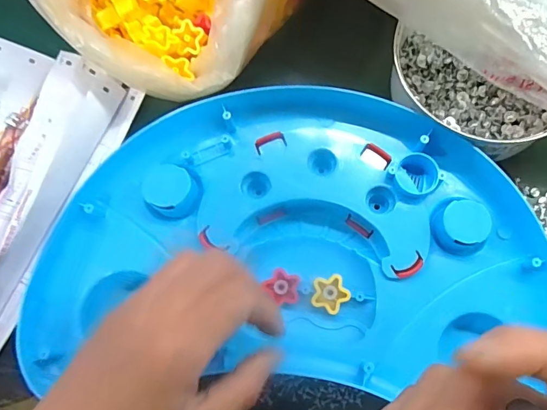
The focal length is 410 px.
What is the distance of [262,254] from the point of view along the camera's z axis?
28.9 cm

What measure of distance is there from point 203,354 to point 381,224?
15.6cm

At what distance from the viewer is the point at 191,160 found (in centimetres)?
30.5

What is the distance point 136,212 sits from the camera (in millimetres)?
299

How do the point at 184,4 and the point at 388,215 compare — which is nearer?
the point at 388,215

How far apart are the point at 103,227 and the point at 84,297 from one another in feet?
0.155

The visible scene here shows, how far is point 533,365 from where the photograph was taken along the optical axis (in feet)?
0.363

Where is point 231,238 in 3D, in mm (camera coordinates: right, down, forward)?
(-27, 23, 286)

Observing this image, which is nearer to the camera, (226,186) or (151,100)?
(226,186)

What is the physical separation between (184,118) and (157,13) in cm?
11.0

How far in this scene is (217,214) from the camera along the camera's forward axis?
0.292 meters

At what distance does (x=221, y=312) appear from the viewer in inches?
7.50

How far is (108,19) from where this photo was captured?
1.096 feet

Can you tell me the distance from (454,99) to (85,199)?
0.926ft

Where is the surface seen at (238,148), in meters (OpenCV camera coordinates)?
(-0.025, -0.041, 0.307)

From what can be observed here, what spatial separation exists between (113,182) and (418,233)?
21.3cm

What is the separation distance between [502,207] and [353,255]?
0.110 m

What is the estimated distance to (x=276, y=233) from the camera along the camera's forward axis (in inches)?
11.67

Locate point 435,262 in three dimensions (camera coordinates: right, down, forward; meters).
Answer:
(0.112, 0.040, 0.271)

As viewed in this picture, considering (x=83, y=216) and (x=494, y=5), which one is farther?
(x=83, y=216)

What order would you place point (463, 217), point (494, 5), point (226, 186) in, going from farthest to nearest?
point (226, 186), point (463, 217), point (494, 5)

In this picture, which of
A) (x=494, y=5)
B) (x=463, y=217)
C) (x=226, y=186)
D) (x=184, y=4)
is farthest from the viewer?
(x=184, y=4)

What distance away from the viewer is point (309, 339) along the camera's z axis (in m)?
0.270
